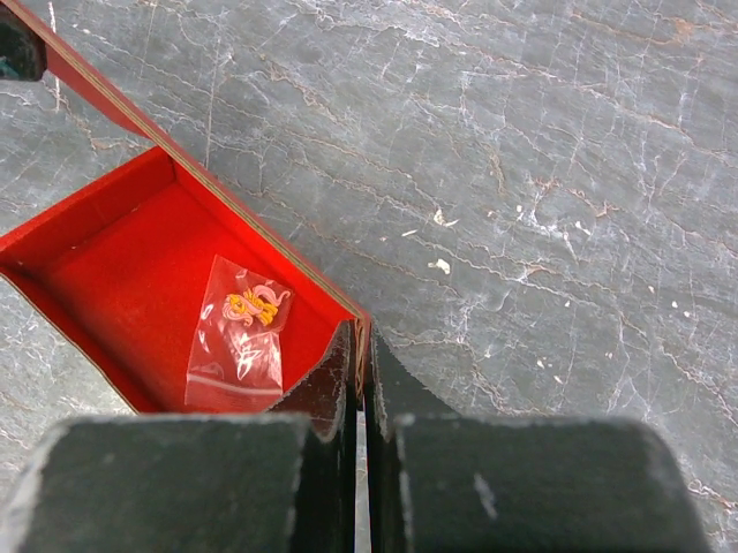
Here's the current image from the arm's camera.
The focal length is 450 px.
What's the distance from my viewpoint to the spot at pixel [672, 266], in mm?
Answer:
around 227 millimetres
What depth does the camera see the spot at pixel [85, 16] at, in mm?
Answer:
around 243 millimetres
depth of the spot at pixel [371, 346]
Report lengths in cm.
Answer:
around 12.1 centimetres
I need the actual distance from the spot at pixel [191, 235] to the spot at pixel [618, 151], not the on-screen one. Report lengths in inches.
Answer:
around 8.9 inches
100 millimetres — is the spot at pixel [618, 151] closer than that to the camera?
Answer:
no
